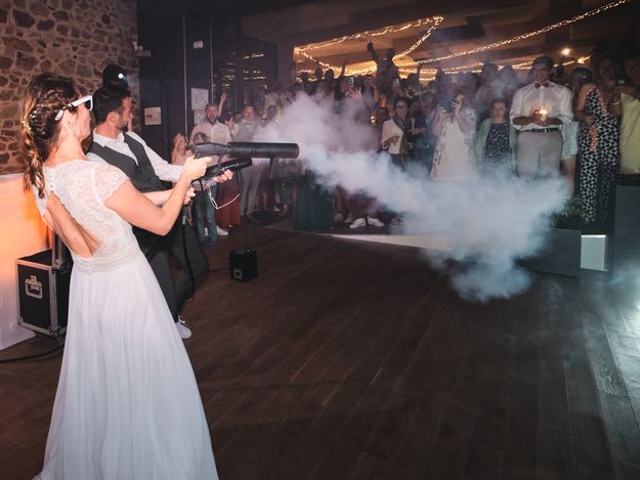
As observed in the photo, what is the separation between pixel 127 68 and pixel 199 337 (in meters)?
6.14

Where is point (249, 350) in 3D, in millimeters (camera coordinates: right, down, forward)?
(-491, 768, 3200)

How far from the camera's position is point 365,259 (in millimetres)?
5565

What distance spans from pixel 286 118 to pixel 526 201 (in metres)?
3.75

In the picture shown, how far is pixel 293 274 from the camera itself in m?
4.95

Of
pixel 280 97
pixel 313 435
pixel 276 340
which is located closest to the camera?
pixel 313 435

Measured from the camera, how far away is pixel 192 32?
752 centimetres

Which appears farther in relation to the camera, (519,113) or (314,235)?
(314,235)

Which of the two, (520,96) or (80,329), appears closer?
(80,329)

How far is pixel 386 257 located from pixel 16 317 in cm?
382

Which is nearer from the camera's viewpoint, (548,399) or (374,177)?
(548,399)

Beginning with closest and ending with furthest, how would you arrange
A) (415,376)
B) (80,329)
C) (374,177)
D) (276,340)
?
(80,329) → (415,376) → (276,340) → (374,177)

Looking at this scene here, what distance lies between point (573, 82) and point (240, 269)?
14.8ft

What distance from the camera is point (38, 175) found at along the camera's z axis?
1.59 metres

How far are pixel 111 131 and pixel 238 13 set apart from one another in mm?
5353

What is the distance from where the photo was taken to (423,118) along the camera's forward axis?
647 centimetres

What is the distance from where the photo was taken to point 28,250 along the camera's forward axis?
343 centimetres

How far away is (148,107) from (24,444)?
676cm

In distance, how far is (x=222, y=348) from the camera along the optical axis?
3.24 metres

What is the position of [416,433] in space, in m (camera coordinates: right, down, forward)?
(0.48, 0.96, 2.29)

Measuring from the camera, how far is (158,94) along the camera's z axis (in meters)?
7.79

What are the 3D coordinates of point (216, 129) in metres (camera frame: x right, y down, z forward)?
(-1.58, -1.69, 7.02)

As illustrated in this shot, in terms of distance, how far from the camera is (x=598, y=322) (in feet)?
11.9
